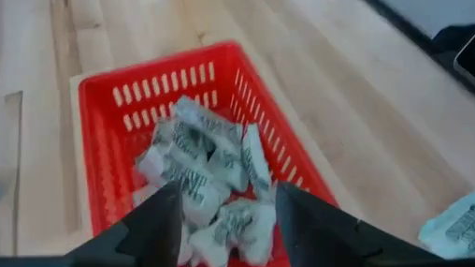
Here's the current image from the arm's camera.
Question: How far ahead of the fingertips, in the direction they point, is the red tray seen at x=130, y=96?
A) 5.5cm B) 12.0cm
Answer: B

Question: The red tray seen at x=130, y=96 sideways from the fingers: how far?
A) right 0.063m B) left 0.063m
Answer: B

